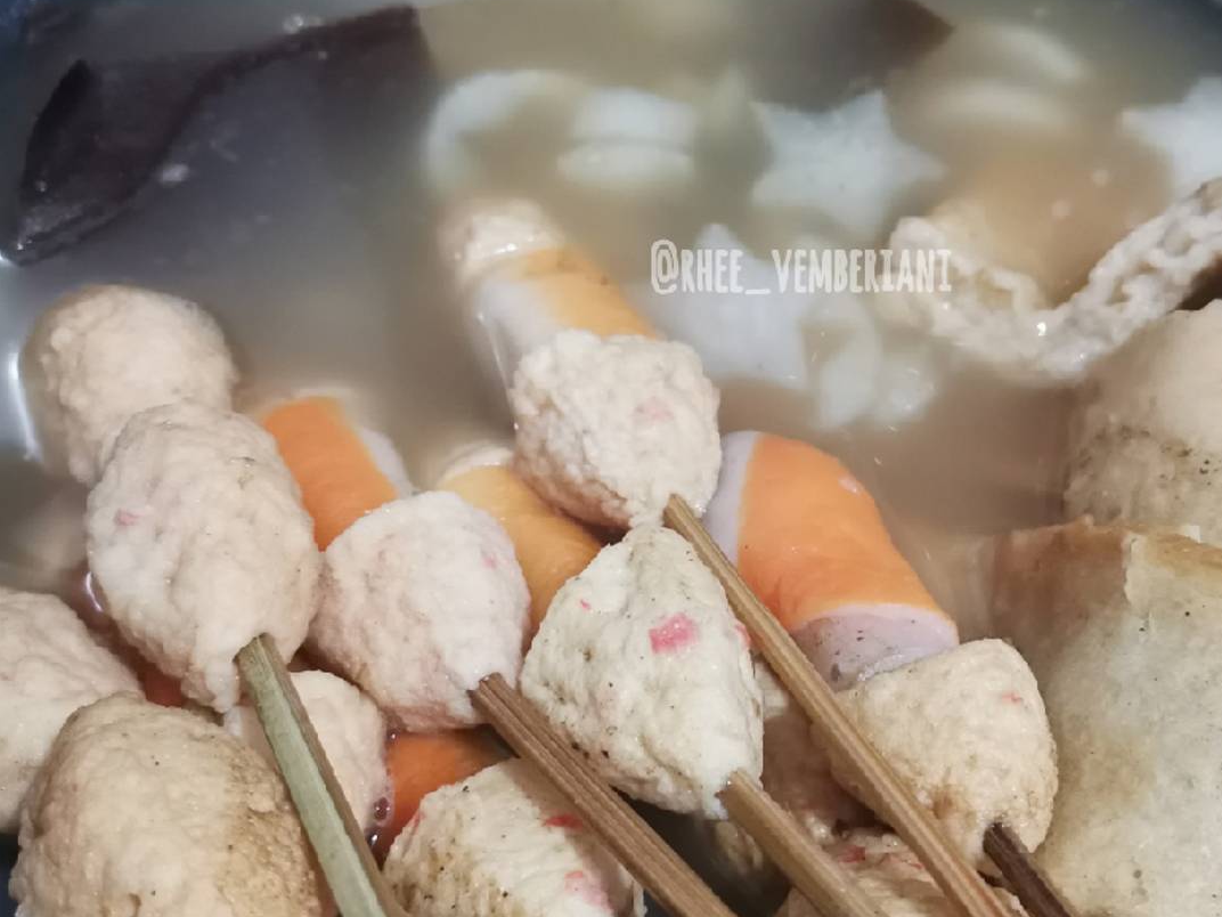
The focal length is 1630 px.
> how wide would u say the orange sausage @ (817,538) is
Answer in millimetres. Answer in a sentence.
To grasp the orange sausage @ (817,538), the gripper must open about 19 millimetres.
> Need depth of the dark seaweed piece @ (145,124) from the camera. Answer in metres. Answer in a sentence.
The z-distance from the camera to the dark seaweed piece @ (145,124) is 0.249 metres.
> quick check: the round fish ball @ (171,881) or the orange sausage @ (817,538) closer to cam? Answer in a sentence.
Depth-wise, of the round fish ball @ (171,881) and the orange sausage @ (817,538), the nearer is the round fish ball.
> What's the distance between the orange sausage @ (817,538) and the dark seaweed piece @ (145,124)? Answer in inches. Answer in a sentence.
The dark seaweed piece @ (145,124) lies at a distance from the orange sausage @ (817,538) of about 5.0 inches.
